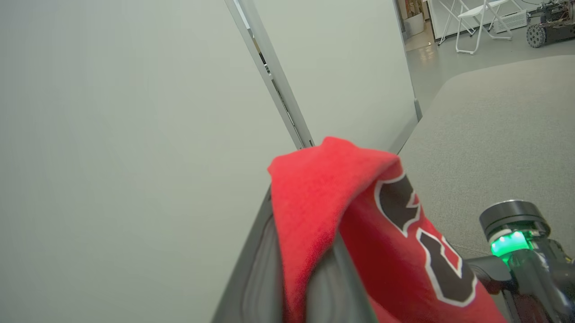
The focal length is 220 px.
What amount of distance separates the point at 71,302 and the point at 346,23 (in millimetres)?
1193

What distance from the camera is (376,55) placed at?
40.08 inches

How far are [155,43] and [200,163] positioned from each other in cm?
29.1

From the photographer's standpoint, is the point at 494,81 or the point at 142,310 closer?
the point at 142,310

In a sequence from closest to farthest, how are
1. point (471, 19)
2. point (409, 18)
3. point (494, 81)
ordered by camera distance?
point (494, 81) < point (471, 19) < point (409, 18)

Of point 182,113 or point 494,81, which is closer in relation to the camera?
point 182,113

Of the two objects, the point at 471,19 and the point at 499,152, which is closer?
the point at 499,152

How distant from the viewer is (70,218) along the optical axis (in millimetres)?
402

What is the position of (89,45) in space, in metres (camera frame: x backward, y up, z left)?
(-0.389, 0.239, 0.382)

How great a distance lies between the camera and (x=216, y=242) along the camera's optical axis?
0.61m

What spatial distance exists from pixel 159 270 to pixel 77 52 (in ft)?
1.62

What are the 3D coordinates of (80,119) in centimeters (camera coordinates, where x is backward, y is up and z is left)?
(-39.9, 9.8, 40.3)

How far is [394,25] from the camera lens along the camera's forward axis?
1106 millimetres

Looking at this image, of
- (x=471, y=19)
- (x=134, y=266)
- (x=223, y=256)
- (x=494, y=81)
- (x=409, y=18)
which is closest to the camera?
(x=134, y=266)

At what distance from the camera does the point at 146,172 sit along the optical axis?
1.594ft

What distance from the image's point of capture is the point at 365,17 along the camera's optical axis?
94.0cm

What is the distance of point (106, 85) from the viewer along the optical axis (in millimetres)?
420

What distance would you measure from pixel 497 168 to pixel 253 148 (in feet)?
2.07

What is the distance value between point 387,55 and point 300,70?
0.61 m

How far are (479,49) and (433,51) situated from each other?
68.4cm

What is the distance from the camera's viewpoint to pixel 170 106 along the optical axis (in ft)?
1.66

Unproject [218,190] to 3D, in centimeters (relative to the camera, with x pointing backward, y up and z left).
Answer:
(-60.6, -5.7, 19.6)

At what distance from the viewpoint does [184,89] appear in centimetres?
52.3
